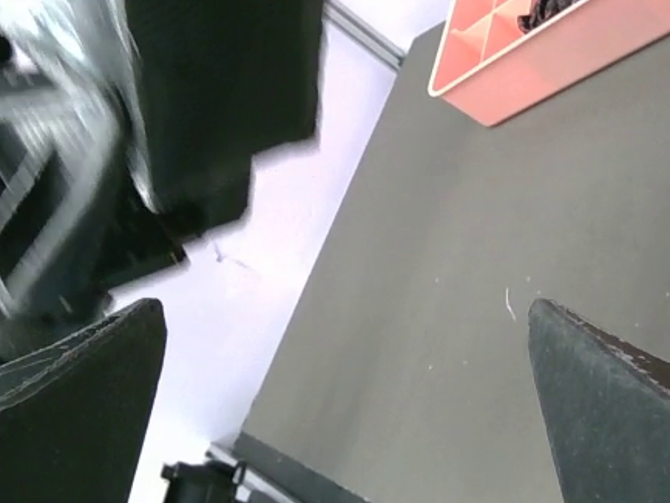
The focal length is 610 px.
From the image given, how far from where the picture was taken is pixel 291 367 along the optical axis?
0.832m

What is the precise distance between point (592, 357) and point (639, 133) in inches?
17.92

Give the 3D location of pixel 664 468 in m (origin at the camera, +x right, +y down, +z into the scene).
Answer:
(0.046, 0.031, 0.084)

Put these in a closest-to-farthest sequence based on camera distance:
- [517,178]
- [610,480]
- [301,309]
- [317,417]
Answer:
[610,480], [517,178], [317,417], [301,309]

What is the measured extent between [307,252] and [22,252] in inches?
32.69

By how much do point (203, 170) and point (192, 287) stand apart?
0.803 meters

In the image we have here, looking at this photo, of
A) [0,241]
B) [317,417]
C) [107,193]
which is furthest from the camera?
[317,417]

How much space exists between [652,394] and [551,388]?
4.4 cm

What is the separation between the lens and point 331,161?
41.19 inches

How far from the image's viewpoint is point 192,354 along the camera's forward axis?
92.3cm

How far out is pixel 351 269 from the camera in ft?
2.704

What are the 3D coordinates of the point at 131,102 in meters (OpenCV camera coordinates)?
(-0.045, -0.033, 0.134)

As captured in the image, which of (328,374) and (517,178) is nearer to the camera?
(517,178)

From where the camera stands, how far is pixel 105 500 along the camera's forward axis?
0.117 metres

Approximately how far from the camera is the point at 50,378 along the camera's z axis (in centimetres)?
9.7

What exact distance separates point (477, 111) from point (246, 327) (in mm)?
502

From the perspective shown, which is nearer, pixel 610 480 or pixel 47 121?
pixel 610 480

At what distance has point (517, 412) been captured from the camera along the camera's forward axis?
1.530 ft

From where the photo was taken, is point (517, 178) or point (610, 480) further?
point (517, 178)

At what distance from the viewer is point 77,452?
0.343 feet

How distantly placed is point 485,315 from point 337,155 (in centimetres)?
56.5

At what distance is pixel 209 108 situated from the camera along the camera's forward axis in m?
0.139

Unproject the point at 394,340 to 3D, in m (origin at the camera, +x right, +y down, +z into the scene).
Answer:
(0.065, 0.096, 0.657)
